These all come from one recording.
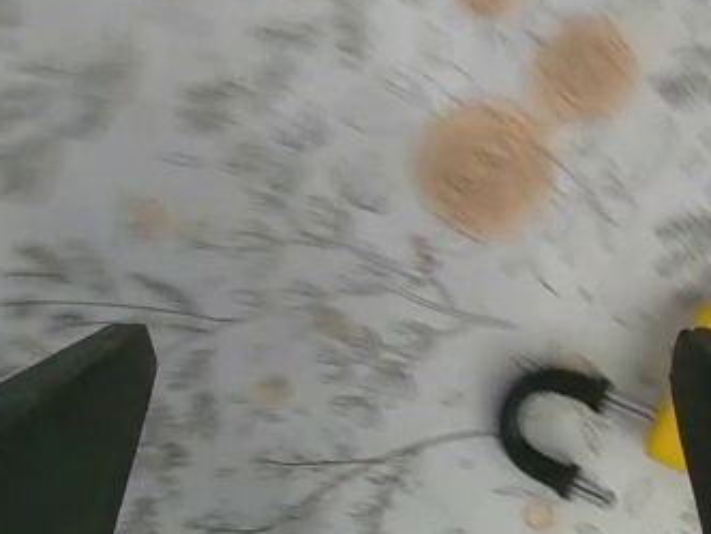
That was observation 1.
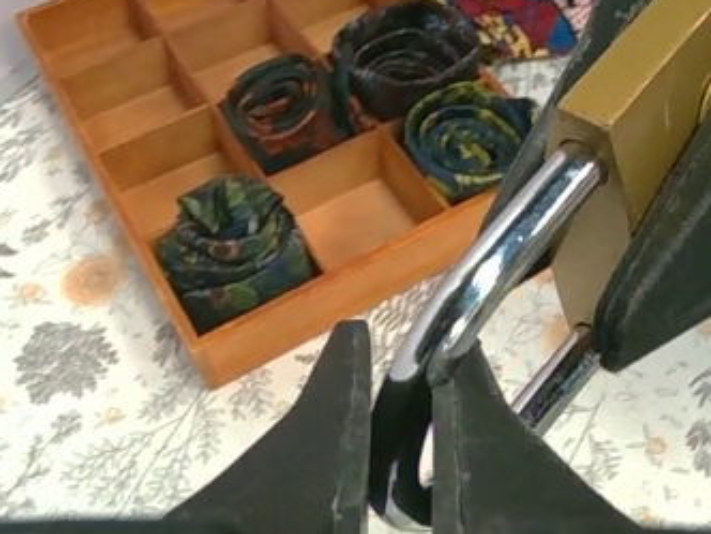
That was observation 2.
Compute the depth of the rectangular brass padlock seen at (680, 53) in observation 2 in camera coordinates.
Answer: 5.0 inches
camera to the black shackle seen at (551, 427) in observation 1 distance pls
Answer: 10.5 inches
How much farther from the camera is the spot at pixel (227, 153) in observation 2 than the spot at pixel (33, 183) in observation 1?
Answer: 13.5 inches
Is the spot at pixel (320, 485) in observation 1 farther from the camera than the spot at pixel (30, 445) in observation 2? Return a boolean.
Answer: False
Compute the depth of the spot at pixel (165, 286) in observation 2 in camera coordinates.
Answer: 21.4 inches
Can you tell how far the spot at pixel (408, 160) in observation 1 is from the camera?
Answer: 10.7 inches
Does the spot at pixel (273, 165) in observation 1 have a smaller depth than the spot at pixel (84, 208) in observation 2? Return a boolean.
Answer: True
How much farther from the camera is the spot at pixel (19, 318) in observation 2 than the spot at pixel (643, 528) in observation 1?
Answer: 13.2 inches
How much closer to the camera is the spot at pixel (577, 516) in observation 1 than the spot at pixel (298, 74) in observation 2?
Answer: 13.5 inches
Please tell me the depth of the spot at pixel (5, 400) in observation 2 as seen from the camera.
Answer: 22.3 inches
